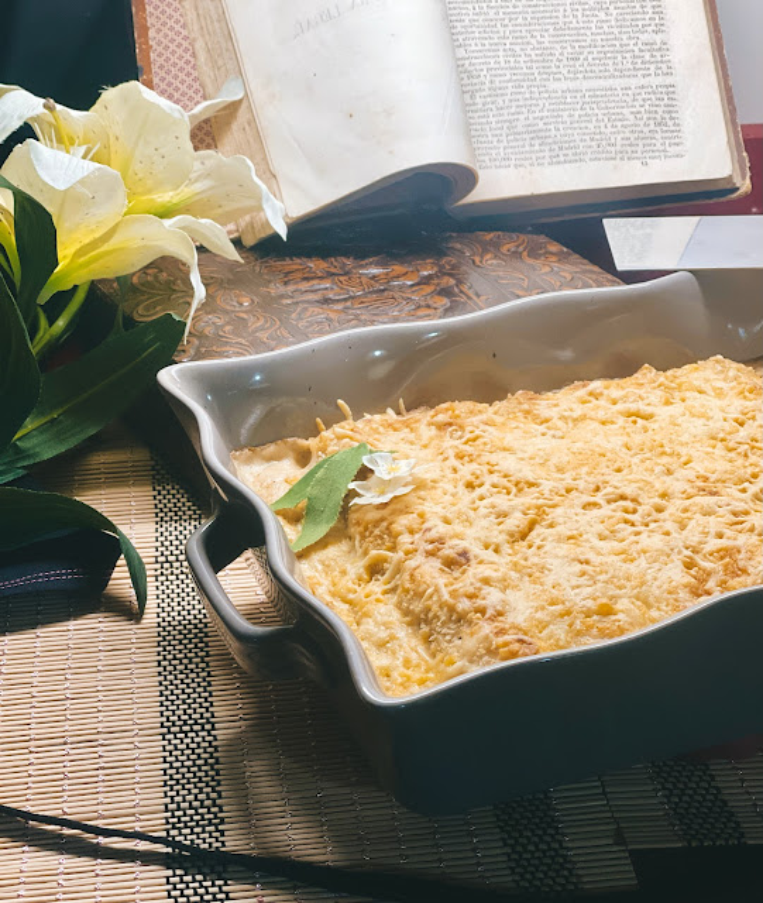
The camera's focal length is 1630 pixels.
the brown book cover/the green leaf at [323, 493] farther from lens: The brown book cover
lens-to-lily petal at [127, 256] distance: 812 mm
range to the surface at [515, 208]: 1040 mm
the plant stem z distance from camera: 832 mm
